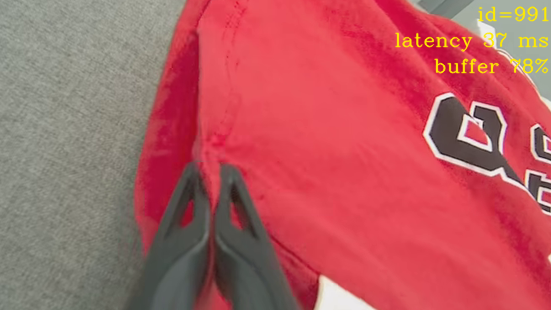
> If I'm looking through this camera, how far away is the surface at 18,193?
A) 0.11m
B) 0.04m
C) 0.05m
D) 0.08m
A
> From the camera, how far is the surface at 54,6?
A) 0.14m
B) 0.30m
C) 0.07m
A
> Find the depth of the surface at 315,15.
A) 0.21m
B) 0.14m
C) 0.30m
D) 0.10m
A
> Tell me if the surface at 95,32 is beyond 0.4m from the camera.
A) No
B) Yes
A
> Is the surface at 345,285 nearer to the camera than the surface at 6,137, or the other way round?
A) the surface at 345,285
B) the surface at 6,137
B
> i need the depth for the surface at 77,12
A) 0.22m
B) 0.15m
B
